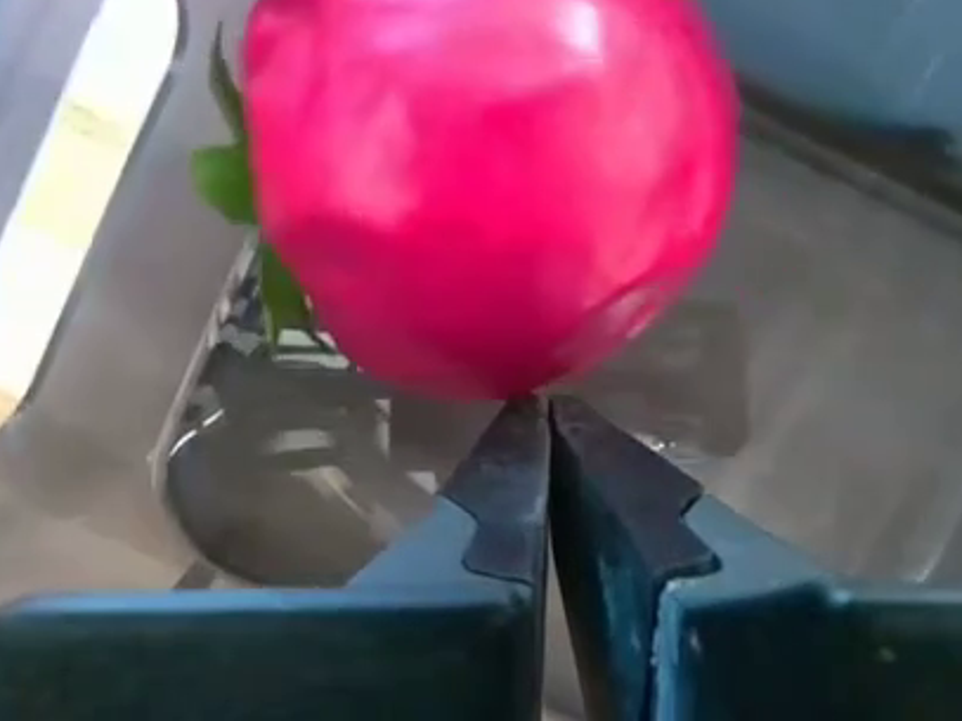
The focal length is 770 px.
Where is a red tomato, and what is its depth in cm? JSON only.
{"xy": [495, 98], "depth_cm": 8.7}
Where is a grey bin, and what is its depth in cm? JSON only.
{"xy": [892, 379], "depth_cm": 16.0}
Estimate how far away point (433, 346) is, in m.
0.10
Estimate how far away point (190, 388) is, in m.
0.15
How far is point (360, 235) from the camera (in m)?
0.09
